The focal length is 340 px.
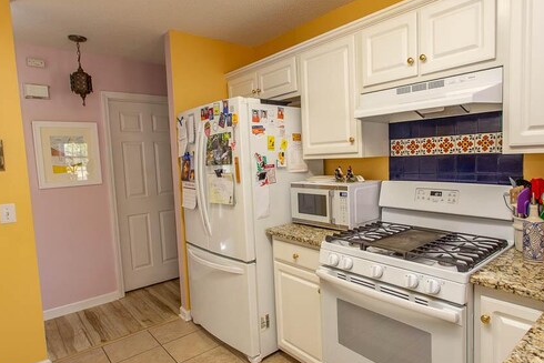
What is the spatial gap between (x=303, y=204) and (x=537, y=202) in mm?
1262

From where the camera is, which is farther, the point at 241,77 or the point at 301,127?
the point at 241,77

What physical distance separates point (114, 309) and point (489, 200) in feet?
10.7

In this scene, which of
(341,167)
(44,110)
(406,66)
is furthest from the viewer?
(44,110)

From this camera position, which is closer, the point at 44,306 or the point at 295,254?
the point at 295,254

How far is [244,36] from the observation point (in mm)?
2970

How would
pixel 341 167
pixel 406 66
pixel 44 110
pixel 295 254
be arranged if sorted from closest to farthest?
pixel 406 66, pixel 295 254, pixel 341 167, pixel 44 110

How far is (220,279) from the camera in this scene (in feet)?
7.97

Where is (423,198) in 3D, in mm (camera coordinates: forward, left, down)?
(1844, -847, 92)

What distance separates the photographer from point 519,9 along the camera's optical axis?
1.27 meters

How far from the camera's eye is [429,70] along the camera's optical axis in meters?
1.58

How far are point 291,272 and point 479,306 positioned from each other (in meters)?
1.11

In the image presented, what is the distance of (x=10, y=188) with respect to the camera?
2267 mm

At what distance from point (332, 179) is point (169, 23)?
1.72 m

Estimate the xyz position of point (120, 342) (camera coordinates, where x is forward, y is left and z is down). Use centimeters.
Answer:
(272, 115, 123)

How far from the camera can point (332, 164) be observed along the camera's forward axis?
8.33ft

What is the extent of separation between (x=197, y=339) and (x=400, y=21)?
8.35 feet

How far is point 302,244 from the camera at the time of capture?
199 centimetres

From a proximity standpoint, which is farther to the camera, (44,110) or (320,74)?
(44,110)

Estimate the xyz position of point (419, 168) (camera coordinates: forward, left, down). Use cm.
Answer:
(199, -88, -8)

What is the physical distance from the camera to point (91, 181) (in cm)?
342

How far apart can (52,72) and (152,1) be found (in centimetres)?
149

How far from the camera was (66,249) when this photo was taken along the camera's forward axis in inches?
131
